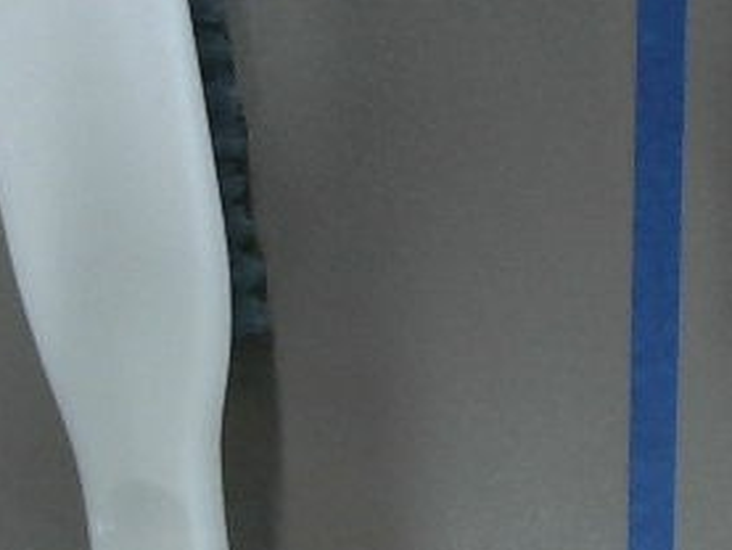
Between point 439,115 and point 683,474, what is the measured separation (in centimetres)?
9.2

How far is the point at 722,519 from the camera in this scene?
0.257m

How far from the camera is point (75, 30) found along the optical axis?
0.214 meters

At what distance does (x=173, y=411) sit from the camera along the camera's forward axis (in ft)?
0.715

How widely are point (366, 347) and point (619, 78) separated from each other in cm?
7.7

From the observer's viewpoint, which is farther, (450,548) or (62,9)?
(450,548)

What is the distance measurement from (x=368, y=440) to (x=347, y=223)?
47 millimetres

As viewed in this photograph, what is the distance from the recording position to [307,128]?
258 millimetres

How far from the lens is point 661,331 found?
25.5cm

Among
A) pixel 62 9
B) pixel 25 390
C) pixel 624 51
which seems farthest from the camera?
pixel 25 390

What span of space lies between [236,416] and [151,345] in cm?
5.3

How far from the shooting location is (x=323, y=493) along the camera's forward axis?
0.266 m

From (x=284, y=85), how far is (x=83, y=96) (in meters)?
0.054

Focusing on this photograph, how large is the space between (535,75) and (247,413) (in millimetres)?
94

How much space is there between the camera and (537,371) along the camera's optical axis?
0.258m

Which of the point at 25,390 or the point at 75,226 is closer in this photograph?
the point at 75,226

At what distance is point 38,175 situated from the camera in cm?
21.7

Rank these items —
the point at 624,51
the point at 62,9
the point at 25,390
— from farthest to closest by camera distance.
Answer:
1. the point at 25,390
2. the point at 624,51
3. the point at 62,9

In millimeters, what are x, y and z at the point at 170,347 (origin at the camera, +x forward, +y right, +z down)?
(218, -35, 13)

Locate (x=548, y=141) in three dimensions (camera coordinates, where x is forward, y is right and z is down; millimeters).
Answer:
(253, 38, -27)

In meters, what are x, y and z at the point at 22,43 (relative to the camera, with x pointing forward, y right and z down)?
(0.215, -0.059, -0.039)

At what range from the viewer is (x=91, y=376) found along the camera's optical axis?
0.712 feet

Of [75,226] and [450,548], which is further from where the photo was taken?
[450,548]
